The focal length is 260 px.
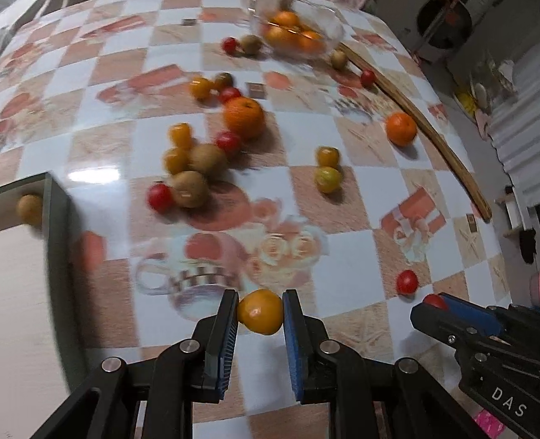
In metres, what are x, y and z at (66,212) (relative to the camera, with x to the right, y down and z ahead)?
(-0.158, -0.007, 0.155)

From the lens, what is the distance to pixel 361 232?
21.3 centimetres

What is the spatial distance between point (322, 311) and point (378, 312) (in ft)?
0.174

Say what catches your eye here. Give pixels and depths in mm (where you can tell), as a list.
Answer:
- clear glass bowl [335, 25]
- box [58, 213]: 140 mm
- round orange mandarin [244, 117]: 193 mm
- small yellow-orange tomato-like fruit [260, 311]: 102 mm
- checked orange-and-white oilcloth worktop [342, 213]: 215 mm

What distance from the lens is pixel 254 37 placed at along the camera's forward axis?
0.800 feet

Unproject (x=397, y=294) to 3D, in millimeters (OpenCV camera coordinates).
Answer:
(114, 65, 202)

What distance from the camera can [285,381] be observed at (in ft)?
0.518

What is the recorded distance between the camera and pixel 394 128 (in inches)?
9.69

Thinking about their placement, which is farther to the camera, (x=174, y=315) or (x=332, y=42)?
(x=332, y=42)

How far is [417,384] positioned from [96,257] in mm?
198

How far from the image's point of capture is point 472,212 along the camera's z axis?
0.881 feet

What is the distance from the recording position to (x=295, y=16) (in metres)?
0.268

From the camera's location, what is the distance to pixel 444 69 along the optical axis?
68.05 inches

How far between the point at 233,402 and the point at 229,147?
189mm

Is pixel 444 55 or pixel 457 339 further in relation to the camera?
pixel 444 55

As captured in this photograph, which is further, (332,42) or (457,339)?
(332,42)

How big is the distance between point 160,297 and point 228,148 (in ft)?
0.398

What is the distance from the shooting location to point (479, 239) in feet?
0.843
